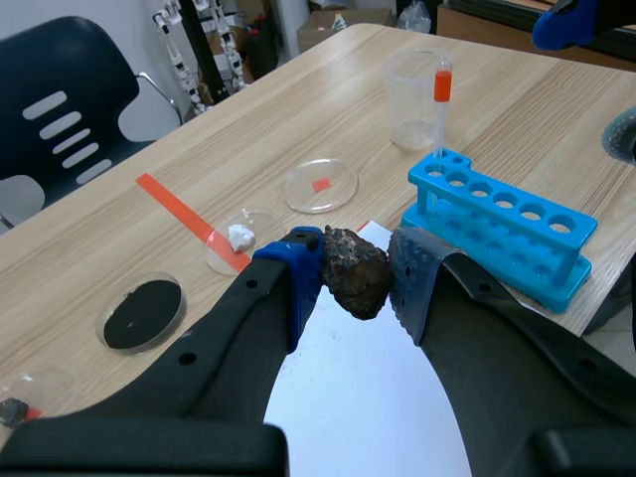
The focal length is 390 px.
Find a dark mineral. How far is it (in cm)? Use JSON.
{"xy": [356, 270], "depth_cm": 12.8}
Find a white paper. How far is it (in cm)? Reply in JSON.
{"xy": [361, 406], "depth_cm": 29.5}
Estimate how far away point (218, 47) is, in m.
1.85
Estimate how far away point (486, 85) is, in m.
0.55
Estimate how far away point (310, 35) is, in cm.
196.2
